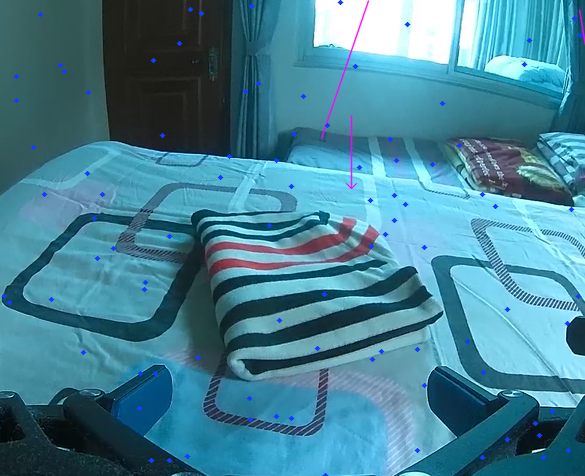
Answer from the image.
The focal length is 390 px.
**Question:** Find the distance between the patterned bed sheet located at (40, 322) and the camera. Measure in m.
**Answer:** The depth at the patterned bed sheet located at (40, 322) is 0.404 meters.

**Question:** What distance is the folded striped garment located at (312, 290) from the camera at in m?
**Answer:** From the viewpoint of this photo, the folded striped garment located at (312, 290) is 0.421 meters away.

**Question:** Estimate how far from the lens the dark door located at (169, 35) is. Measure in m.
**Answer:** The camera is separated from the dark door located at (169, 35) by 2.009 meters.

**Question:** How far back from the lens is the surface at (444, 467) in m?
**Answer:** Looking through the camera, the surface at (444, 467) is about 0.062 meters away.

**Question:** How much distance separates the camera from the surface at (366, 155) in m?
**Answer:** The z-distance from the camera to the surface at (366, 155) is 1.868 meters.

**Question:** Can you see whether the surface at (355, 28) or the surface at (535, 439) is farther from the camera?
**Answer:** Between the surface at (535, 439) and the surface at (355, 28), the one that lies farther from the camera is the surface at (355, 28).

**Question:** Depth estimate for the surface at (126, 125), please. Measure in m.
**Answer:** The surface at (126, 125) sits 2.305 meters from the camera.

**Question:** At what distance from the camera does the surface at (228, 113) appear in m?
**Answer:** The photo places the surface at (228, 113) at a depth of 2.210 meters.

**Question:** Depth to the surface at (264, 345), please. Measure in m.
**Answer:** Measured from the camera, the surface at (264, 345) is 0.372 meters away.

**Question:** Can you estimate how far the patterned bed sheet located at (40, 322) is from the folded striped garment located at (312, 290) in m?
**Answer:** The real-world distance between the folded striped garment located at (312, 290) and the patterned bed sheet located at (40, 322) is approximately 0.337 meters.

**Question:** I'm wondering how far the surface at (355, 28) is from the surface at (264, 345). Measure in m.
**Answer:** Measured point to point, the surface at (264, 345) and the surface at (355, 28) are 2.166 meters apart.

